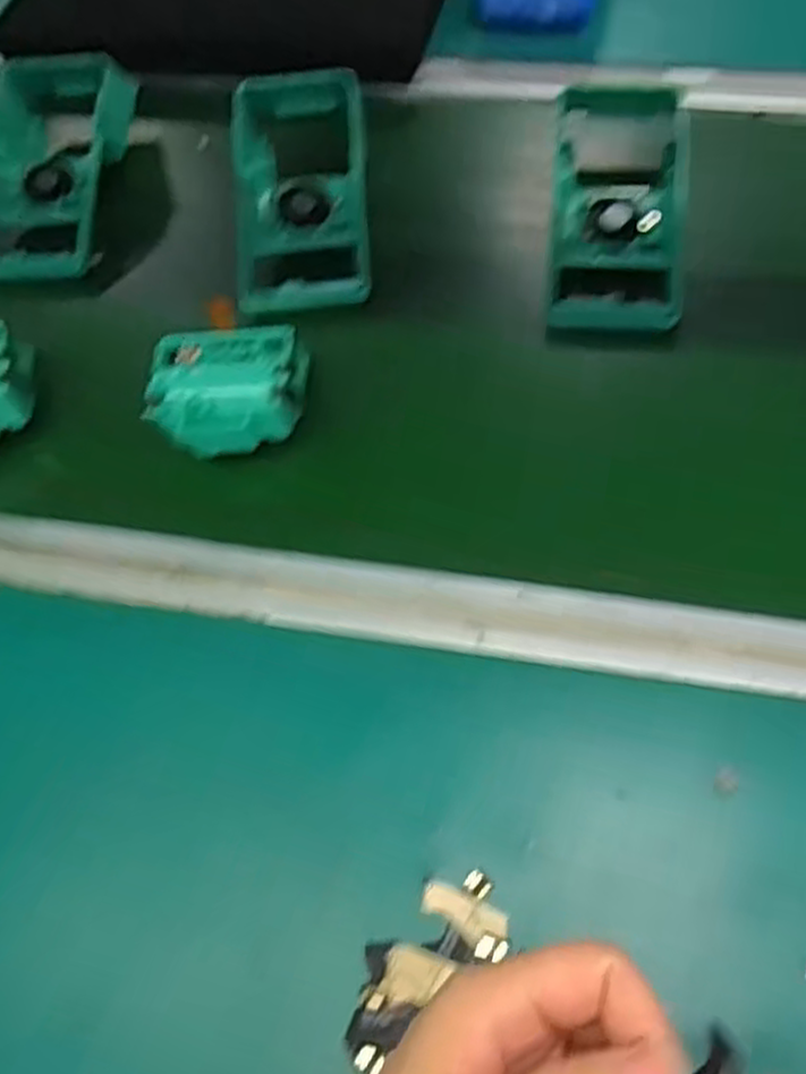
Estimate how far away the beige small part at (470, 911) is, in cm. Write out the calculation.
Edge pixels: (423, 891), (507, 938)
True span ≈ 3.9 cm
Span in the image = √((507 - 423)² + (938 - 891)²) = 96 px
Focal length ≈ 830 px
Distance = focal length · true span / span in the image = 830 · 3.9 / 96 = 33.7 cm
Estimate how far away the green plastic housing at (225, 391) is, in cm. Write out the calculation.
Edge pixels: (144, 390), (307, 389)
True span ≈ 8.9 cm
Span in the image = √((307 - 144)² + (390 - 389)²) = 163 px
Distance = focal length · true span / span in the image = 830 · 8.9 / 163 = 45.3 cm
